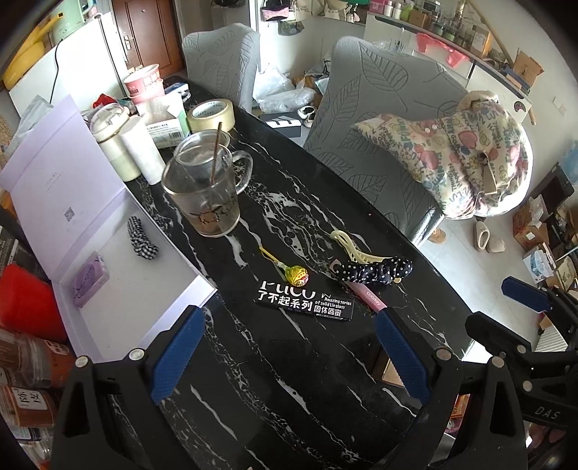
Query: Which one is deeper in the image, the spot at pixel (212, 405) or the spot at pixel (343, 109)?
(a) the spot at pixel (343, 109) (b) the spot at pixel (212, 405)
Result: (a) the spot at pixel (343, 109)
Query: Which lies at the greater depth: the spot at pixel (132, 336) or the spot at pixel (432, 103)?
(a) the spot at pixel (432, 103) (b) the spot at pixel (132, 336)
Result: (a) the spot at pixel (432, 103)
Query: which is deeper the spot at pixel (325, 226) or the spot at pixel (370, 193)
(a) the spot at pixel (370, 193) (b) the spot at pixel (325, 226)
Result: (a) the spot at pixel (370, 193)
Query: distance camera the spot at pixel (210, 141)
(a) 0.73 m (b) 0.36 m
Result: (b) 0.36 m
